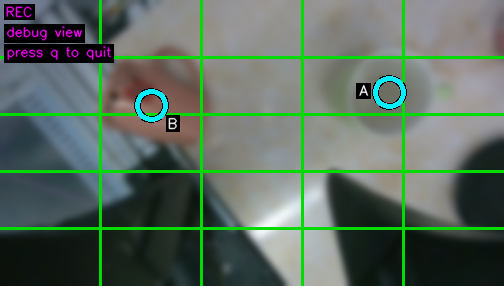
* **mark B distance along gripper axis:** 4.5 inches.
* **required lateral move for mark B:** Left.
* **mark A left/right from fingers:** Right: 6.4 inches.
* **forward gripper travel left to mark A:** 6.5 inches.
